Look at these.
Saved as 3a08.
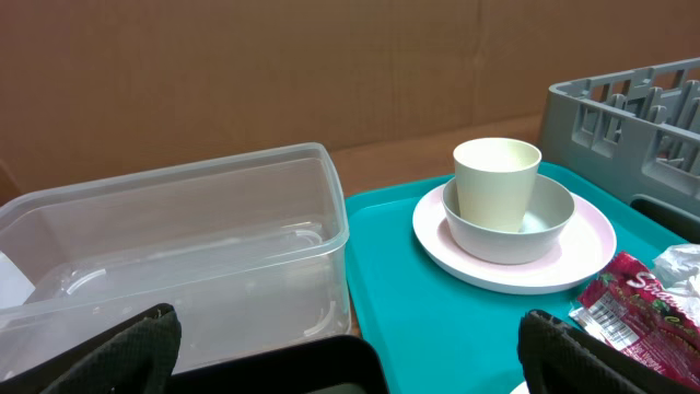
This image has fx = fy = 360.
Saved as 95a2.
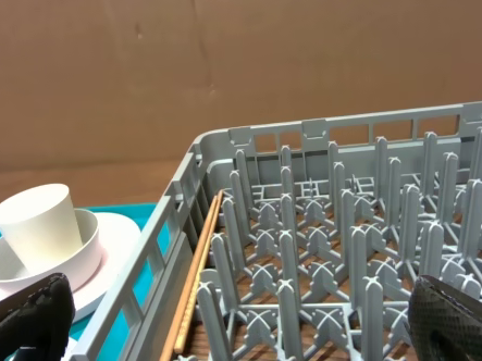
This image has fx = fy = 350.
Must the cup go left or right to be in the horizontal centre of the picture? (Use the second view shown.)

Right

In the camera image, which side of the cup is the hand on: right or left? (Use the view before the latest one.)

Left

